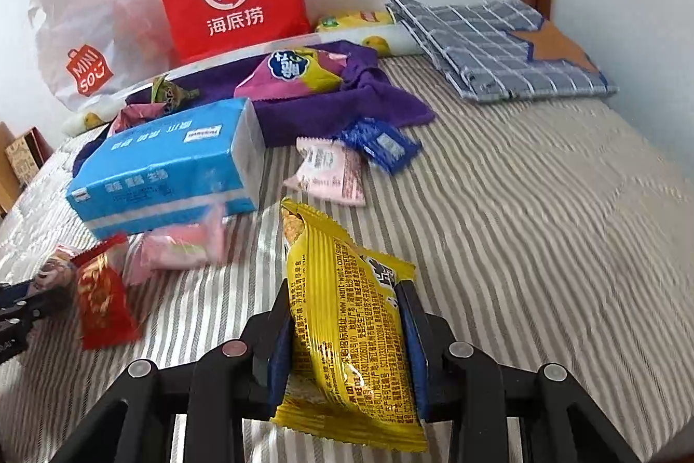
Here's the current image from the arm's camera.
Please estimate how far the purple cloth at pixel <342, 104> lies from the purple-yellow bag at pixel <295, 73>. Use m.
About 0.063 meters, straight-line.
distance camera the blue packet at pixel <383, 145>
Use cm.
It's about 23.6 centimeters away.
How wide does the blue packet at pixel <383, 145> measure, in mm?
55 millimeters wide.
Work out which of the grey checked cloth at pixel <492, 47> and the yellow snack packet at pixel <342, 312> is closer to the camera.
Pretty sure it's the yellow snack packet.
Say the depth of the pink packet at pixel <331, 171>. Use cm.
Estimated at 21.5 centimeters.
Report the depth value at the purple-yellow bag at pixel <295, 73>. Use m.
Its depth is about 0.282 meters.
